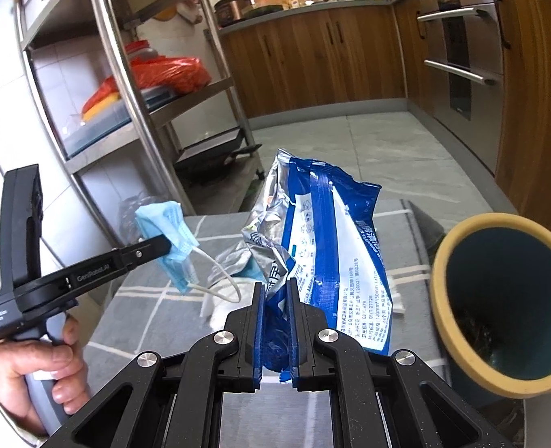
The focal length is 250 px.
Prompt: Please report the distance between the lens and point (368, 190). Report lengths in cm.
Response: 18.9cm

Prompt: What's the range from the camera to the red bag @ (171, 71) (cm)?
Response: 47.3cm

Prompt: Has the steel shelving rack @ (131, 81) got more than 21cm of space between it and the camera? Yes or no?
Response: yes

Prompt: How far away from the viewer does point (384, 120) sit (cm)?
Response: 131.6cm

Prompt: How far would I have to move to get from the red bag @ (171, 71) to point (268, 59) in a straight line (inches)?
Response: 45.2in

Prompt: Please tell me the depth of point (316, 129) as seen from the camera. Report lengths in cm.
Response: 142.2cm

